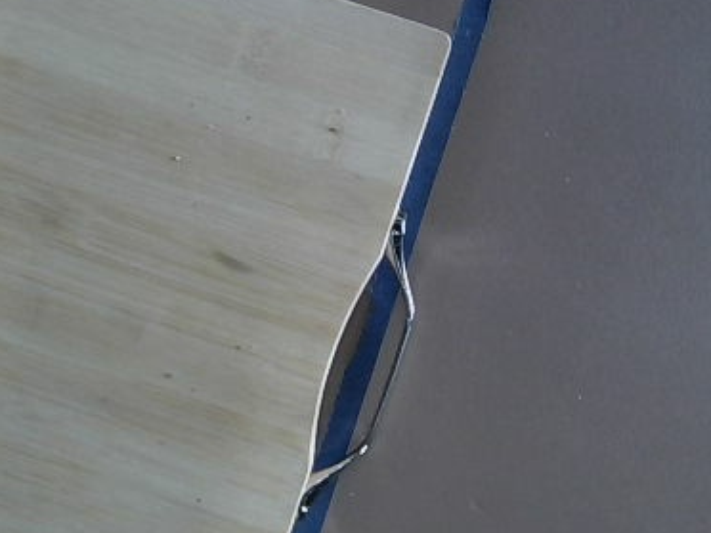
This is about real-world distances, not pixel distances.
Between the point at (666,381) and the point at (656,495), the distance is 4 centimetres.
Measured point to point, the point at (144,130) and the point at (18,142) are 5 centimetres apart.
The distance from the point at (497,432) to the point at (547,218) is 8 centimetres.
The camera is separated from the point at (547,218) by 32 centimetres.
The distance between the lens and the point at (144,130) is 31 centimetres.
The point at (348,113) has a depth from the camera of 31 centimetres.
